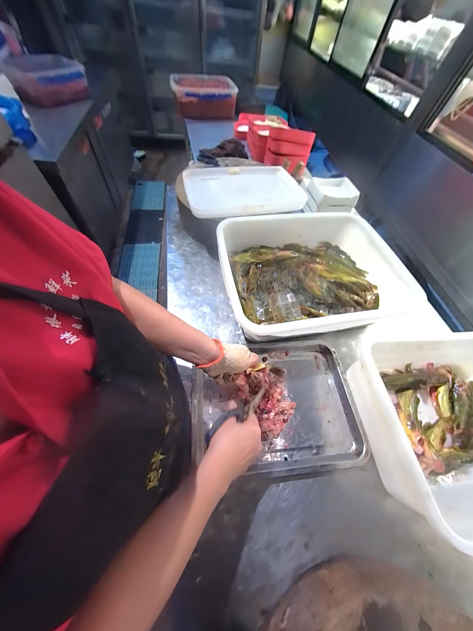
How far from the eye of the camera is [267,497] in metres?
0.369

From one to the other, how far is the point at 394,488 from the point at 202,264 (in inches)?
26.34

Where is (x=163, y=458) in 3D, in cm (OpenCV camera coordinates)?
(-8.8, 17.2, 24.6)

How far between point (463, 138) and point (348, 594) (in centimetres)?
236.1

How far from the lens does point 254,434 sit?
32.4 centimetres

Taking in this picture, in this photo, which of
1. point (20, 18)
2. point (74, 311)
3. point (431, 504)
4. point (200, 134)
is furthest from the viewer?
point (20, 18)

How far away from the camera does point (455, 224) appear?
1.252 metres

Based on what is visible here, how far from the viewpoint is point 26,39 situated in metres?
1.296

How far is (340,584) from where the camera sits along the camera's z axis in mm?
275

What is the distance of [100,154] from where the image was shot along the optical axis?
1176 millimetres

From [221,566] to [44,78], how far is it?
6.726ft

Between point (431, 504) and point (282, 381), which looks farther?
point (282, 381)

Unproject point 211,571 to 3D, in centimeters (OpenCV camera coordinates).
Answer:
(-3.9, 39.6, 31.6)

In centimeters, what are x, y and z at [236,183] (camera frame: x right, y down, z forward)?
(0.1, -44.5, 68.8)

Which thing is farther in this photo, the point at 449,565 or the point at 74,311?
the point at 449,565

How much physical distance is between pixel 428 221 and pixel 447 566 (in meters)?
1.660

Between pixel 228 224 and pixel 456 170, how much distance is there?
1.392 m

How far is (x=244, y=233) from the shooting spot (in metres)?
0.563

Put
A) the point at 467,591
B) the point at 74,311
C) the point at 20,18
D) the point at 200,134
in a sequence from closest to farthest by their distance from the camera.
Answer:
the point at 74,311 → the point at 467,591 → the point at 200,134 → the point at 20,18

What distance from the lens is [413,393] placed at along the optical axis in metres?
0.475

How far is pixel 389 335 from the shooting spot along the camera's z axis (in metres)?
0.406

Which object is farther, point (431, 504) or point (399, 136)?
point (399, 136)

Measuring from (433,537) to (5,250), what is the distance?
0.705 meters
